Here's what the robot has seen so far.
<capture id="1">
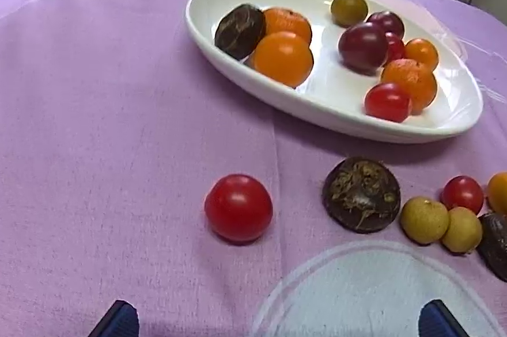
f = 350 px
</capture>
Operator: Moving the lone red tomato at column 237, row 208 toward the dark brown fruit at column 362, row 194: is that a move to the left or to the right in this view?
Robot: right
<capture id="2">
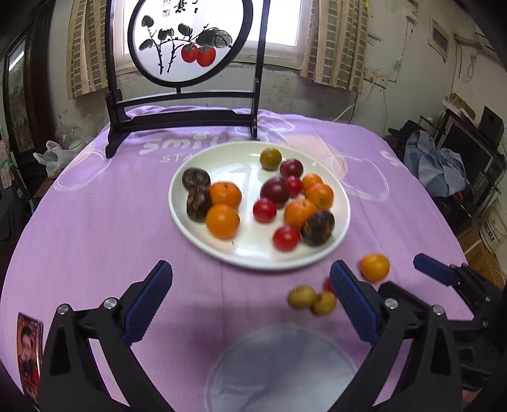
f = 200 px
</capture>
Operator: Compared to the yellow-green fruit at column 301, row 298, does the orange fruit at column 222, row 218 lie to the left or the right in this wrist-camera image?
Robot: left
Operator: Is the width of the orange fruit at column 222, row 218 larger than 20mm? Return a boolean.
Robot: True
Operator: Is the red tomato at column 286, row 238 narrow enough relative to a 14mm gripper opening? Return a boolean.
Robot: False
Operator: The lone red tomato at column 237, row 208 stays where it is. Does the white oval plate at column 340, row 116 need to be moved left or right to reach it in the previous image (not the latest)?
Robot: left
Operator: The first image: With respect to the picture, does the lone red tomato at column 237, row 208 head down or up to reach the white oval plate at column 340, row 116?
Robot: up
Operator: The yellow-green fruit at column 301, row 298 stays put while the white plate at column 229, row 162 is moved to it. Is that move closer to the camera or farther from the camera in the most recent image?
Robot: closer
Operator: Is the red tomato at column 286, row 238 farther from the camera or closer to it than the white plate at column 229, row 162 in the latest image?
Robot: closer
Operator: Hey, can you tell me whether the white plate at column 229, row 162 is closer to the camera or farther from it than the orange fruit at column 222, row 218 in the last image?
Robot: farther
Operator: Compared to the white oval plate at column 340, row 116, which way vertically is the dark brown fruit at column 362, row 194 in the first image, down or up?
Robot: down
